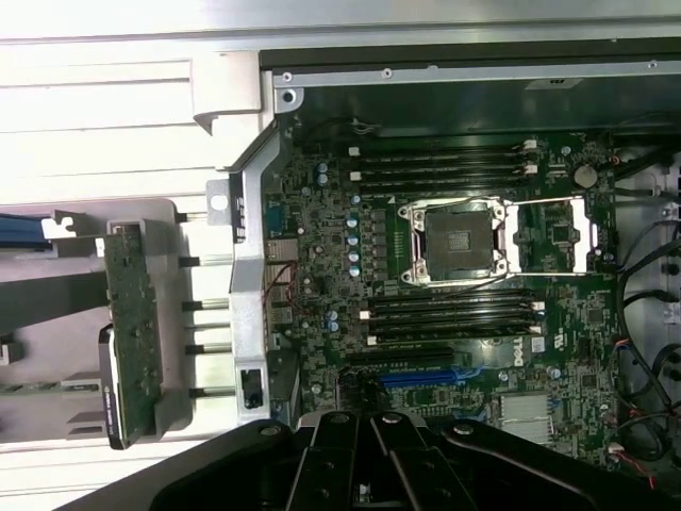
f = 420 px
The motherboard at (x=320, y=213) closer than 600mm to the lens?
Yep
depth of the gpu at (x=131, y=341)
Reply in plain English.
Judging by eye, the gpu at (x=131, y=341) is 311mm from the camera.
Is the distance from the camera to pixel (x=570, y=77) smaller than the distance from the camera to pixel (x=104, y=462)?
Yep
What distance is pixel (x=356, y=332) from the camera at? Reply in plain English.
The depth of pixel (x=356, y=332) is 361mm.
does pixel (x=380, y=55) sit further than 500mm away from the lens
Nope
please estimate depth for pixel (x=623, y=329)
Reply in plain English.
Seen from the camera, pixel (x=623, y=329) lies at a depth of 362mm.
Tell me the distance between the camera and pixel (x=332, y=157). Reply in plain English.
The depth at pixel (x=332, y=157) is 353mm.
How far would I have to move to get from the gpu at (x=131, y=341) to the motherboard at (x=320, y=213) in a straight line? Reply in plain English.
The distance separating the gpu at (x=131, y=341) and the motherboard at (x=320, y=213) is roughly 178mm.
